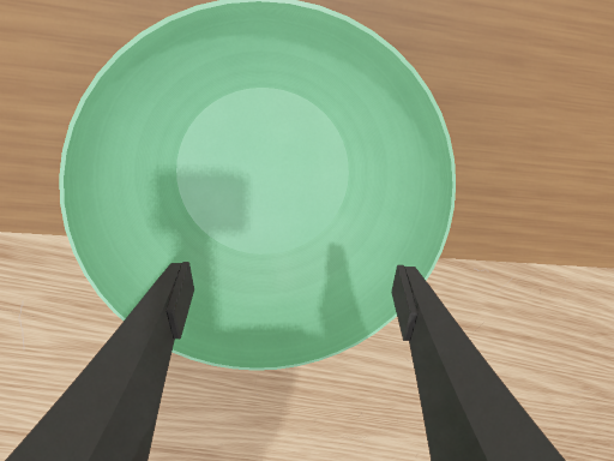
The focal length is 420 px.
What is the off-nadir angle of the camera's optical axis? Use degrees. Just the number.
25
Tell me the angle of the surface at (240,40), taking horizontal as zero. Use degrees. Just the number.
57
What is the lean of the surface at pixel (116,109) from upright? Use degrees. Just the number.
24
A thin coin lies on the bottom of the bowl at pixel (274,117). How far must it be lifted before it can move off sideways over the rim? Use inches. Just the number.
2.1
